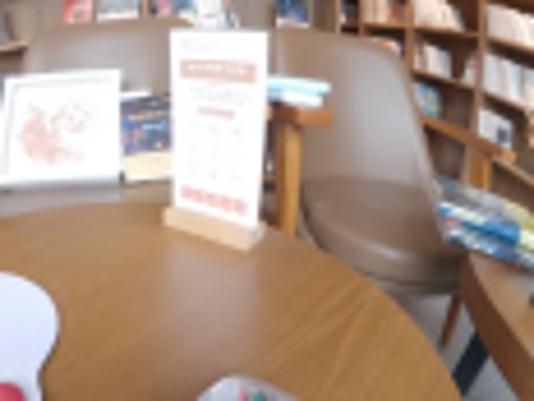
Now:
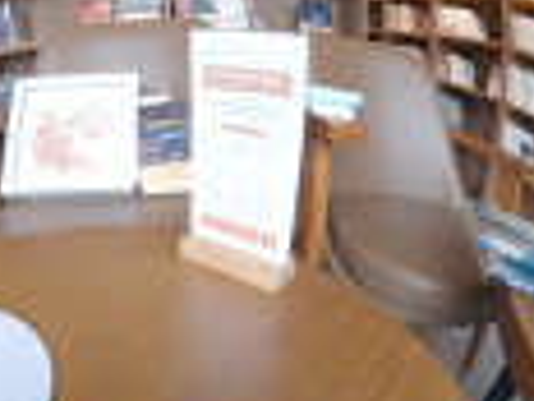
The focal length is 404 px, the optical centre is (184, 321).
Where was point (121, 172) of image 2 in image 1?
[106, 162]
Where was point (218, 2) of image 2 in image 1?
out of view
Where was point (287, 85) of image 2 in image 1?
[252, 73]
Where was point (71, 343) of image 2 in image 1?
[71, 294]
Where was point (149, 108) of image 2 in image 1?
[131, 101]
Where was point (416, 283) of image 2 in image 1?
[385, 254]
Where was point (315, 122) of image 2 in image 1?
[284, 108]
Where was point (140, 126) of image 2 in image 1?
[123, 119]
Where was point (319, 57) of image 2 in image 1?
[292, 50]
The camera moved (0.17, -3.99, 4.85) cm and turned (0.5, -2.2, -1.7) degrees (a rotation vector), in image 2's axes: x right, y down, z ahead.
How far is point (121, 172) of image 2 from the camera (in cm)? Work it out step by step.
Same point in image 1: (106, 162)
Lens distortion: too large to triangulate
Depth: about 82.0 cm
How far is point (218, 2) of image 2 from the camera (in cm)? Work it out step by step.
Same point in image 1: out of view, so can't triangulate
Depth: about 132.2 cm
